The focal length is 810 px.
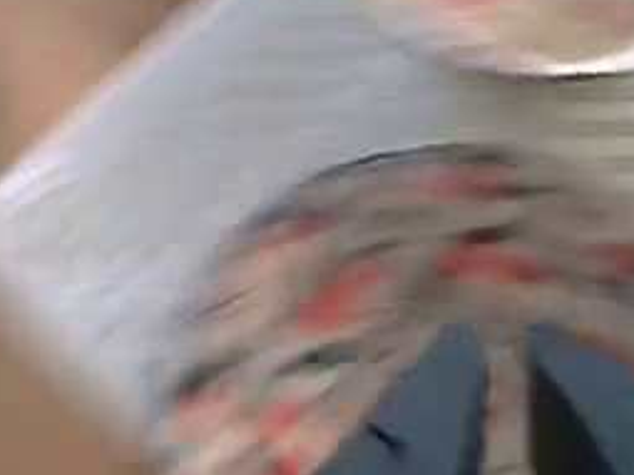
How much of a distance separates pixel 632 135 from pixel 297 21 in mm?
108

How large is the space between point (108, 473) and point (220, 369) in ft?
0.587

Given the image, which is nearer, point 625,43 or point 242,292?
point 625,43

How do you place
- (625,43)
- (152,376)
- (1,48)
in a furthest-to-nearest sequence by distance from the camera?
(1,48) > (152,376) > (625,43)

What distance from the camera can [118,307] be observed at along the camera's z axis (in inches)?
9.20

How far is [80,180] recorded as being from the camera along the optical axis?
0.242 m

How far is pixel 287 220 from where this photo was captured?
0.770 ft

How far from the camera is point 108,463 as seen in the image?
380mm

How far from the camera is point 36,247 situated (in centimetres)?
23.9

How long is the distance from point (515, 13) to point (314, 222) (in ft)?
0.283

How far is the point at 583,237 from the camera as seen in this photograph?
22.6 centimetres

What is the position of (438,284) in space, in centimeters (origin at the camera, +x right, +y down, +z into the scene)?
(3.5, 1.3, 22.7)

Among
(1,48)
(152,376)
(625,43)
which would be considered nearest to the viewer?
(625,43)

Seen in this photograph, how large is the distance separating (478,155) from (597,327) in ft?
0.198

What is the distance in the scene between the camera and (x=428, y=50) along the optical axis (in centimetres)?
24.2

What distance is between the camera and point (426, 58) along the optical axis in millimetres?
241

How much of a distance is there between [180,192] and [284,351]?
0.181 ft

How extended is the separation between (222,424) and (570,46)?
0.469 ft

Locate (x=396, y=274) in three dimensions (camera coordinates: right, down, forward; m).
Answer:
(0.023, 0.010, 0.229)

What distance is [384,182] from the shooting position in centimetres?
23.5

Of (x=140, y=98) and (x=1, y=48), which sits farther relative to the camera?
(x=1, y=48)

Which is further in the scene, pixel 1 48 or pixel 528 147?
pixel 1 48

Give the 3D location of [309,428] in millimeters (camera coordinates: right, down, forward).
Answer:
(-1, 51, 221)
